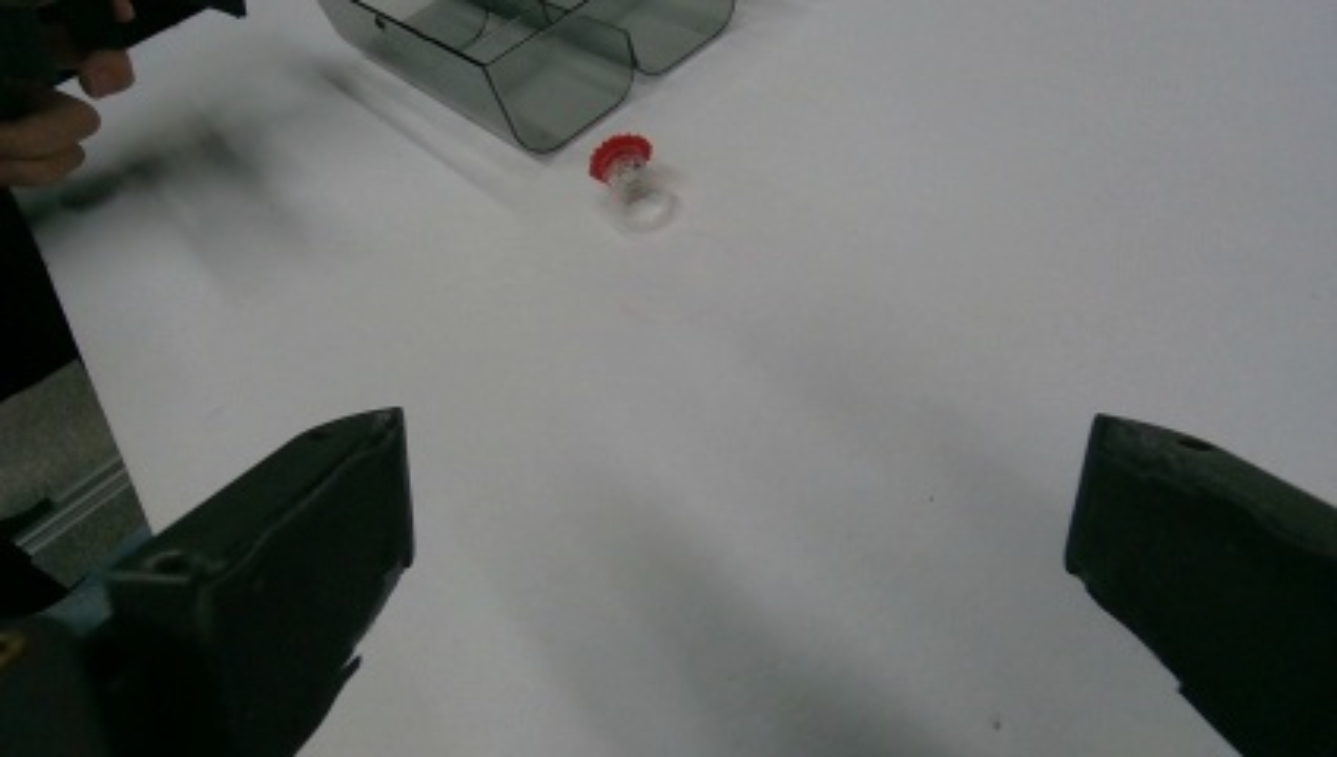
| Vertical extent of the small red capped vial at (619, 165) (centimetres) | 2 |
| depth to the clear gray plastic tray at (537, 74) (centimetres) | 25 |
